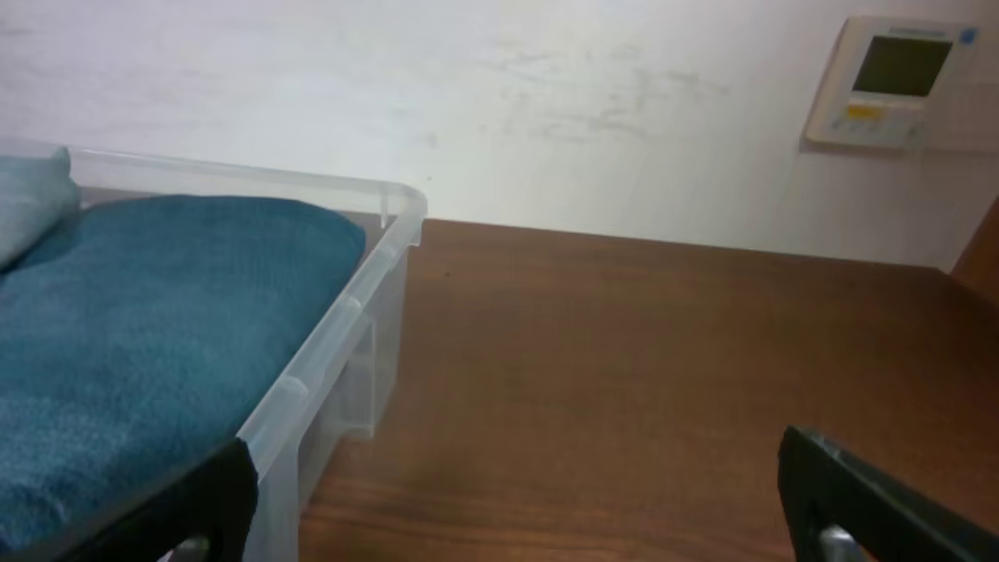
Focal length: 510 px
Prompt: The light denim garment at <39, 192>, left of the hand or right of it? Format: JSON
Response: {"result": "left"}

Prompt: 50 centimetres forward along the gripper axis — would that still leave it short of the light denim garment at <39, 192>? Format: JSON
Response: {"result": false}

